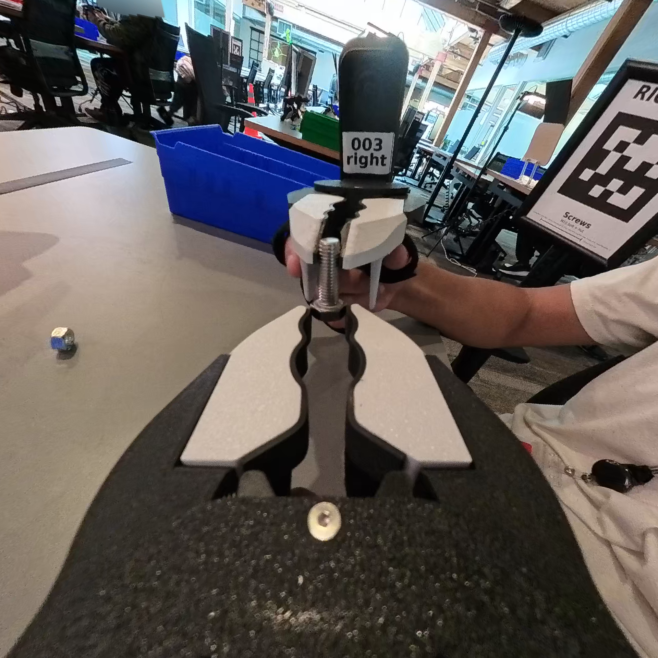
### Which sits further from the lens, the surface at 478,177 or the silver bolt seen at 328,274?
I'd go with the surface at 478,177.

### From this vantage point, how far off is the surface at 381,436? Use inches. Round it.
The camera is 3 inches from the surface at 381,436.

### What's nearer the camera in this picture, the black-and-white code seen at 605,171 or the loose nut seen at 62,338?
The loose nut is in front.

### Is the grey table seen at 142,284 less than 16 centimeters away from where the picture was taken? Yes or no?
no

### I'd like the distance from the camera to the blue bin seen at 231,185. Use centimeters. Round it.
I'd say 38 centimeters.

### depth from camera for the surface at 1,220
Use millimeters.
It's roughly 301 millimeters from the lens.

